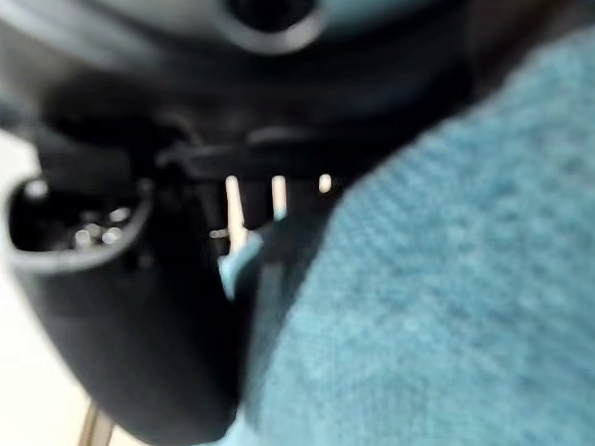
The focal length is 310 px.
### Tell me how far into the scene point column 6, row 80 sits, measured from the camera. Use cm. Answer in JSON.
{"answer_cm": 4.8}

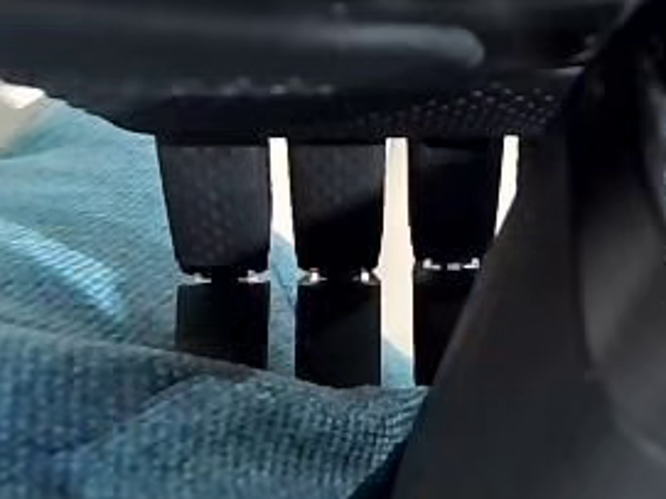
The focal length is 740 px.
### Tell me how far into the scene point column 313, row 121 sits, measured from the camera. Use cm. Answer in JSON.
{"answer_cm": 8.9}

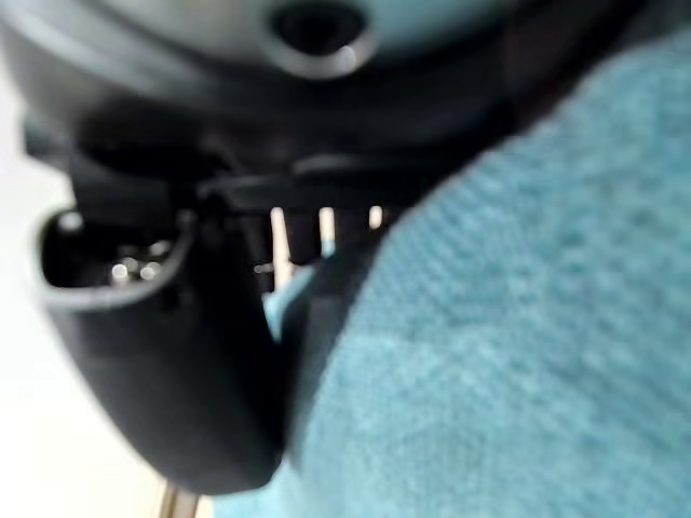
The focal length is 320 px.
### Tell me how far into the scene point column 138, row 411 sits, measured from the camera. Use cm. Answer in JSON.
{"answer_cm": 6.6}

